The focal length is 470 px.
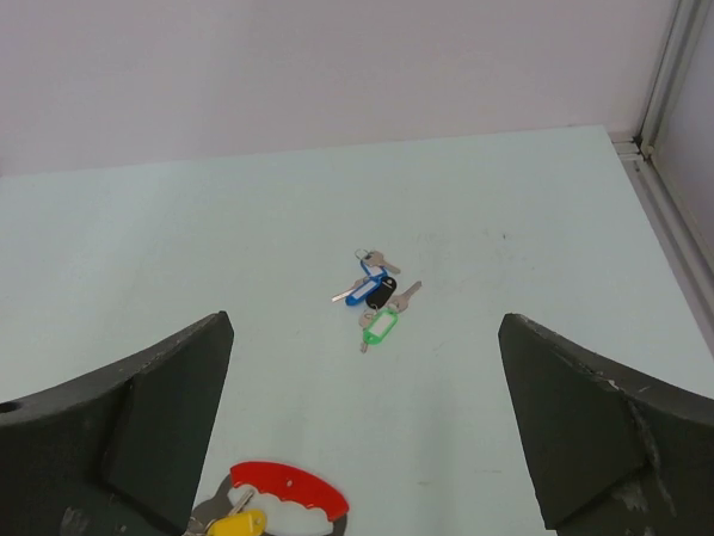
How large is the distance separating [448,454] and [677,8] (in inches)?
23.05

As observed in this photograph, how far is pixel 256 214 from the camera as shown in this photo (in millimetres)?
681

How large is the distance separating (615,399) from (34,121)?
98.0 centimetres

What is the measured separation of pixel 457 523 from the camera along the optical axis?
0.363 metres

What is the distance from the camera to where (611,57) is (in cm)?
60.7

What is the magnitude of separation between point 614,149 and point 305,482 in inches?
22.88

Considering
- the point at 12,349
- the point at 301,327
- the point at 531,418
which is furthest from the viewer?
the point at 12,349

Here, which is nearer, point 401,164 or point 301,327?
point 301,327

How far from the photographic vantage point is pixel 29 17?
67.4 cm

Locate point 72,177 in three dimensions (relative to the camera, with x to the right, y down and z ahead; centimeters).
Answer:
(-51.8, -16.5, 85.5)

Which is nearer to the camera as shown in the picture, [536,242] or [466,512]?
[466,512]

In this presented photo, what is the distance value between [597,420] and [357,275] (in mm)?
481

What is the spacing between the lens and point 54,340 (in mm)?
579

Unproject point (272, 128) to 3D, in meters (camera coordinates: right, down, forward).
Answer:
(-0.134, -0.224, 0.751)

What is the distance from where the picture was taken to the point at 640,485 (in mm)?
72

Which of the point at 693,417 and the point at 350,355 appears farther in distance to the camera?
the point at 350,355

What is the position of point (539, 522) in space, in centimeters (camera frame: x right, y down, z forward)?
(14.1, 19.7, 35.3)

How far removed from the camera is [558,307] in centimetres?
47.9

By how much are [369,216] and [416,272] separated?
4.86 inches

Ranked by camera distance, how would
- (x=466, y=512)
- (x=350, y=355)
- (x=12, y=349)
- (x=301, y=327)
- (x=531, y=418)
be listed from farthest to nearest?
(x=12, y=349)
(x=301, y=327)
(x=350, y=355)
(x=466, y=512)
(x=531, y=418)

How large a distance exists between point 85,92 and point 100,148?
10.5 centimetres

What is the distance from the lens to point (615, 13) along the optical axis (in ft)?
1.863

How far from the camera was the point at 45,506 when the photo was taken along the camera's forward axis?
6.7 cm
